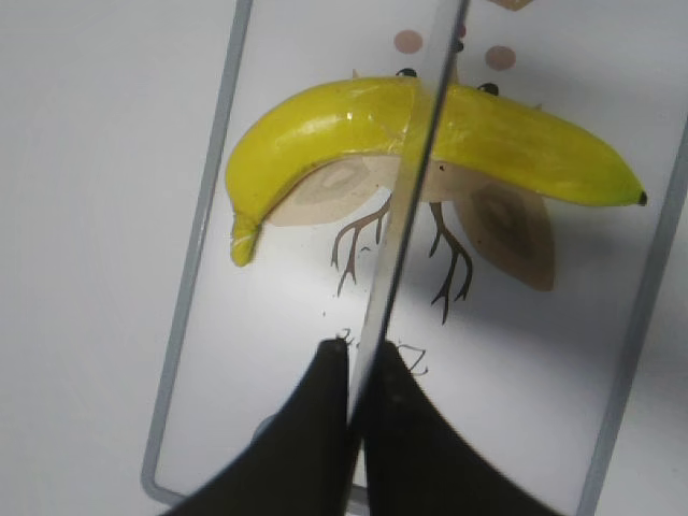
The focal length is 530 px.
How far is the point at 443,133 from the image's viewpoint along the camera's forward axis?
0.218 meters

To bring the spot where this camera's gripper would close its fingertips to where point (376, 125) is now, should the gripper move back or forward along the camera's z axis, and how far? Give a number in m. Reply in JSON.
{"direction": "forward", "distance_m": 0.100}

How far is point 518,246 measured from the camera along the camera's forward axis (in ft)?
0.817

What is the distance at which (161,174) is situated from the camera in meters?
0.283

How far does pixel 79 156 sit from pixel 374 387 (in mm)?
258

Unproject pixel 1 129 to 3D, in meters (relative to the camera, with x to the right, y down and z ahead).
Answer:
(-0.194, -0.063, 0.299)

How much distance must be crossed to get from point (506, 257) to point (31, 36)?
0.912ft

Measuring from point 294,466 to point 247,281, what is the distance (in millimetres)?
210

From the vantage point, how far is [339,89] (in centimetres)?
22.3

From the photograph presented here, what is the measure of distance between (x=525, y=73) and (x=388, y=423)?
0.204 m

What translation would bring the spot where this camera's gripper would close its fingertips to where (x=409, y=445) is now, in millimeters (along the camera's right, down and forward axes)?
(7, -3, -43)

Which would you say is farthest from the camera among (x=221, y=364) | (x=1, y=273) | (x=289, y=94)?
(x=1, y=273)

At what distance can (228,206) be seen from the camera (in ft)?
0.900

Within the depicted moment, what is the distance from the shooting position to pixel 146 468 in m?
0.298

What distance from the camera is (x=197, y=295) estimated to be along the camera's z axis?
11.13 inches

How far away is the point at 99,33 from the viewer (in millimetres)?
282

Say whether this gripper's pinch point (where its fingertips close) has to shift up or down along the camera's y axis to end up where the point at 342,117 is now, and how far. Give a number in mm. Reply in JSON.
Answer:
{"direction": "up", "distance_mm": 85}

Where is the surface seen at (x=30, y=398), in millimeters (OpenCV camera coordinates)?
(-186, 92, 314)

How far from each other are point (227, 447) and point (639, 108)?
0.866ft

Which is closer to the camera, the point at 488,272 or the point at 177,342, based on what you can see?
the point at 488,272

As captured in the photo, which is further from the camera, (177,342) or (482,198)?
(177,342)

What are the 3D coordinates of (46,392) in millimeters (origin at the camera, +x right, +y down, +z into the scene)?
(-175, 88, 311)

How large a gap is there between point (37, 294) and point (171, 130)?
0.126 metres

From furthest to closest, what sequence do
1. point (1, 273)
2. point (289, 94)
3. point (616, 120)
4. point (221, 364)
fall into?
point (1, 273), point (221, 364), point (289, 94), point (616, 120)

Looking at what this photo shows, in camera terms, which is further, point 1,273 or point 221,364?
point 1,273

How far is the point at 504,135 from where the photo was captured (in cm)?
21.4

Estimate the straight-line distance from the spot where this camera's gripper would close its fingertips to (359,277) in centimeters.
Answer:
14.5
